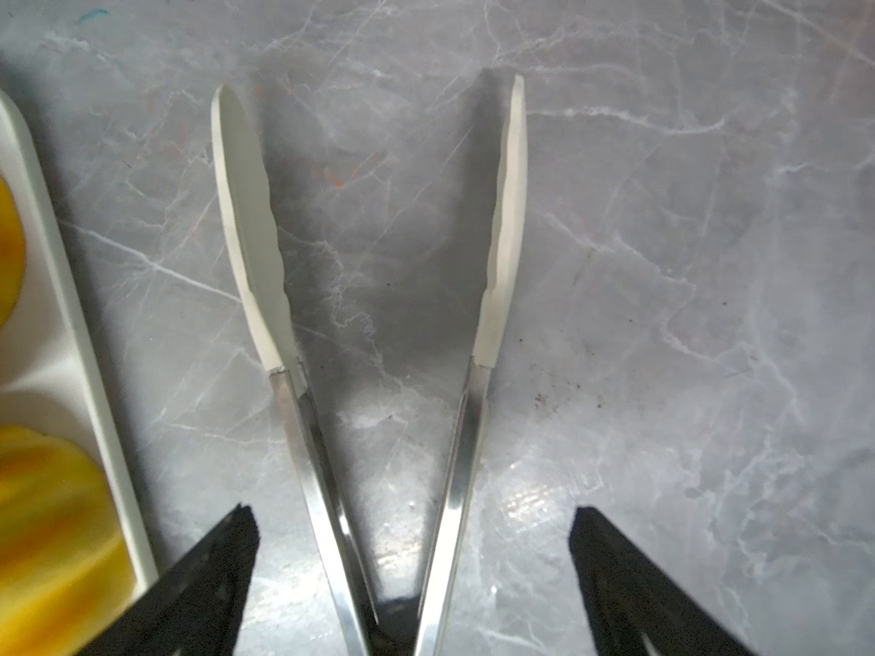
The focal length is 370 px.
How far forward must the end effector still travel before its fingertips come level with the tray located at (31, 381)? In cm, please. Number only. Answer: 6.0
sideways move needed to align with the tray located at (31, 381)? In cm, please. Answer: 15.1 to the left
